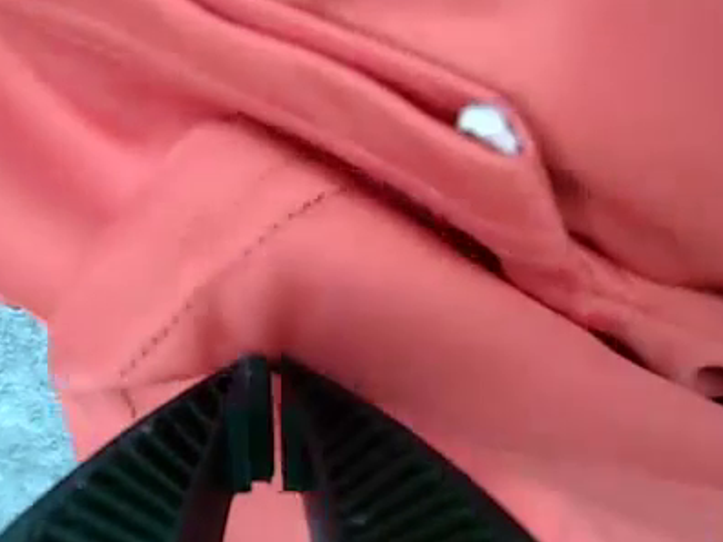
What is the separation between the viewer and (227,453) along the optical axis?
0.384ft

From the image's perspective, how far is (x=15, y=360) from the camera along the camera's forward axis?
17.8 cm

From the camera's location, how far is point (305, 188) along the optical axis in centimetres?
13.7

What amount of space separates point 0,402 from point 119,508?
0.337 ft

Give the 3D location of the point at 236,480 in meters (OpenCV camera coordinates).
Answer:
(-0.018, 0.030, 0.120)

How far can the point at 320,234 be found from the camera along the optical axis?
0.137 meters

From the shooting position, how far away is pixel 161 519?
0.311 feet

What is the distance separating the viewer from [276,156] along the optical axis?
13.8 centimetres

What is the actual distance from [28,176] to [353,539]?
86mm

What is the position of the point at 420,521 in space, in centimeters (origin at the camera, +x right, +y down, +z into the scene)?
(0.7, 2.8, 9.5)

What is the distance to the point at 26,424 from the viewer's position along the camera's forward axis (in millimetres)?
186

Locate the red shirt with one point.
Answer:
[506, 276]

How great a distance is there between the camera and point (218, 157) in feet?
0.449
